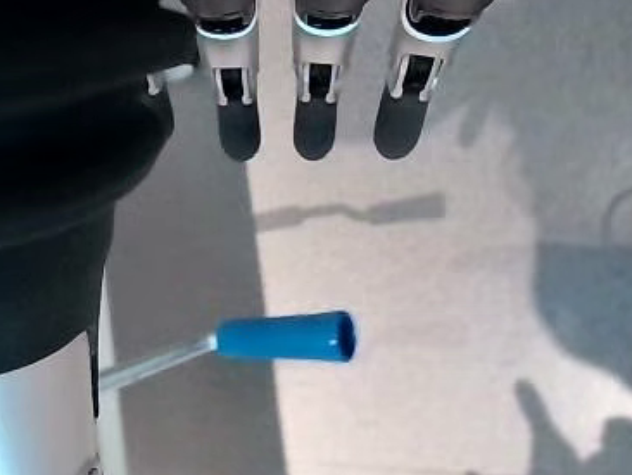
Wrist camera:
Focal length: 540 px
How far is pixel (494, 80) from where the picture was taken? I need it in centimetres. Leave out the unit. 56.8
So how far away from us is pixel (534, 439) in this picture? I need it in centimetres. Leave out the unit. 54.6
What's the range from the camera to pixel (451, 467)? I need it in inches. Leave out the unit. 22.6
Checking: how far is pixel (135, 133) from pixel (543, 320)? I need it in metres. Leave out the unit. 0.539
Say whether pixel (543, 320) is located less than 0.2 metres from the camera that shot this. no
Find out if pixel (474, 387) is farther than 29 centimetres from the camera yes
